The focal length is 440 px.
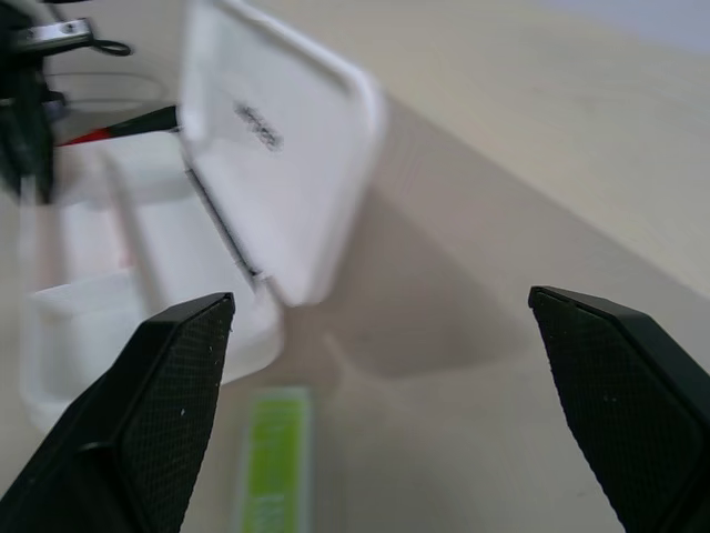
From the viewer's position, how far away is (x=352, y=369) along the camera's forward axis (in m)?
0.190

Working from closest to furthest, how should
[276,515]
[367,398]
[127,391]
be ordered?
[127,391] < [276,515] < [367,398]

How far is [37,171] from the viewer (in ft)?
0.793

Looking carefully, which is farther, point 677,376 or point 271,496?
point 271,496

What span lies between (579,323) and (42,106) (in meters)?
0.293

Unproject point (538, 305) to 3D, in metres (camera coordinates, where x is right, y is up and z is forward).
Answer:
(0.043, -0.009, 0.100)

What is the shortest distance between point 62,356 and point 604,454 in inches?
7.62

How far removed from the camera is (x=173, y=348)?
0.229 ft

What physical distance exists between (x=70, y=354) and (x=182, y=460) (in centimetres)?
14.2

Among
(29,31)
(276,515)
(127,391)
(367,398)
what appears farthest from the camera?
(29,31)

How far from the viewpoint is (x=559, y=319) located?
3.58 inches

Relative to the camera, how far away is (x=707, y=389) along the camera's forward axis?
60mm

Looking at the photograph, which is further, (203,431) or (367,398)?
(367,398)

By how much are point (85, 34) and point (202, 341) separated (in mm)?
262

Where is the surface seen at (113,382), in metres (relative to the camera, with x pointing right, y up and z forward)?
(-0.034, -0.017, 0.063)

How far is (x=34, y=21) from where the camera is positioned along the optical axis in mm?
250

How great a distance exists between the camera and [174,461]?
68mm

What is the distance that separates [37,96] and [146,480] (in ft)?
0.882

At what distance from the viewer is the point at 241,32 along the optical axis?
200mm

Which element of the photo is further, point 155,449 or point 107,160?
point 107,160

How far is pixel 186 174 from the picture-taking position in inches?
11.31

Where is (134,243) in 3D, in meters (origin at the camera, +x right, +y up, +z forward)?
(-0.116, 0.012, 0.238)
